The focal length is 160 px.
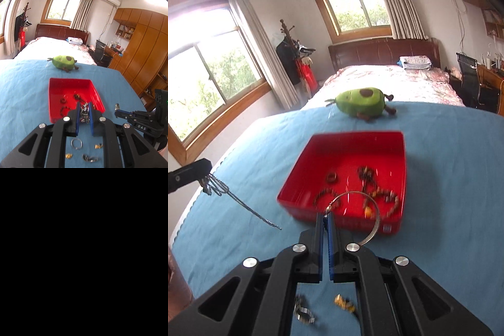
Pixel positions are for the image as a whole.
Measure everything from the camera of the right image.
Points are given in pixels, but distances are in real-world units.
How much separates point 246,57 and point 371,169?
2226 mm

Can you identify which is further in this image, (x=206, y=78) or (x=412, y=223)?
(x=206, y=78)

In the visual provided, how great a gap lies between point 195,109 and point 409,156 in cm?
182.9

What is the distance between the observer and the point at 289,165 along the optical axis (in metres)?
0.50

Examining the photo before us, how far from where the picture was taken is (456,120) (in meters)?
0.43

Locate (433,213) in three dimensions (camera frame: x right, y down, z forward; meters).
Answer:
(0.200, 0.089, 0.270)

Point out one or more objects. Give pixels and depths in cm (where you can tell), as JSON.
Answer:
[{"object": "chain", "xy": [242, 204]}, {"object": "silver wire bangle", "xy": [372, 206]}, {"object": "red box", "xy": [299, 178], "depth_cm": 39.5}]

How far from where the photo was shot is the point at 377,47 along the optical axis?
6.403ft

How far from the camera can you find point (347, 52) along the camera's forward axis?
2167 millimetres

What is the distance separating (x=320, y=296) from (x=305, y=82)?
8.302ft

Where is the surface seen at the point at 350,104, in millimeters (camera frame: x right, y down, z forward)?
(53, -230, 543)

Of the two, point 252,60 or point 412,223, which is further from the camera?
point 252,60

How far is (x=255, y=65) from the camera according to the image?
1.61m

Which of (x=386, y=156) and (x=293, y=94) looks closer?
(x=386, y=156)

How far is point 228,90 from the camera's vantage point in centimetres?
138.7

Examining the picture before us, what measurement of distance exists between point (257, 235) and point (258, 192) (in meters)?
0.15

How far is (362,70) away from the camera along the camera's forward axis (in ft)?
6.61

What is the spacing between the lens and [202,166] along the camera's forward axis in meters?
0.12
